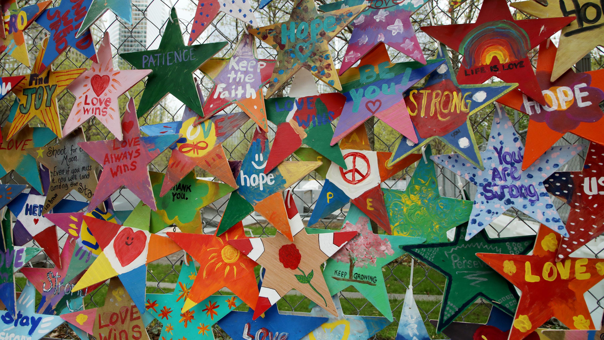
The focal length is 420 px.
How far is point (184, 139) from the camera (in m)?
0.959
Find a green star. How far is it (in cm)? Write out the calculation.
Location: (471, 271)
Endpoints: (404, 250), (531, 249)
Span in the image = √((531 - 404)² + (250 - 249)²) = 127 px
Physical span ≈ 25.5 cm
Depth = focal length · physical span / span in the image = 420 · 25.5 / 127 = 84.3 cm
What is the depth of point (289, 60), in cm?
87.7
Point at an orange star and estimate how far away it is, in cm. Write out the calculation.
Location: (218, 265)
Endpoints: (186, 233), (255, 307)
Span in the image = √((255 - 186)² + (307 - 233)²) = 101 px
Physical span ≈ 22.6 cm
Depth = focal length · physical span / span in the image = 420 · 22.6 / 101 = 94.0 cm
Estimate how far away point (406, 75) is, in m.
0.831
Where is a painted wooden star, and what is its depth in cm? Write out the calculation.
Location: (510, 178)
Endpoints: (430, 157), (548, 195)
Span in the image = √((548 - 430)² + (195 - 157)²) = 124 px
Physical span ≈ 23.7 cm
Depth = focal length · physical span / span in the image = 420 · 23.7 / 124 = 80.3 cm
